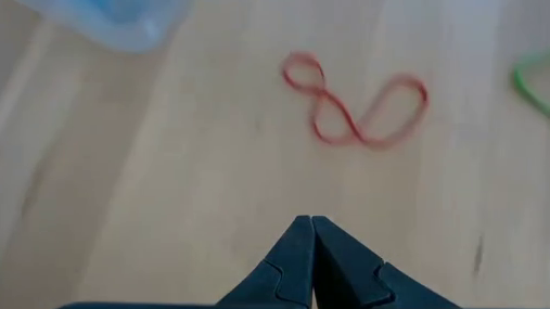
The 3D distance between the surface at [118, 210] and the surface at [21, 28] comes to 15 centimeters.
The real-world distance between the surface at [301, 90] and the surface at [21, 274] is approximately 21 centimeters.
The surface at [301, 90] lies at roughly 25 centimeters from the camera.
In camera coordinates, the surface at [118, 210] has a depth of 21 centimeters.
The image puts the surface at [21, 274] at a depth of 20 centimeters.
The direct distance between the surface at [356, 279] and the surface at [443, 118] works out to 22 centimeters.
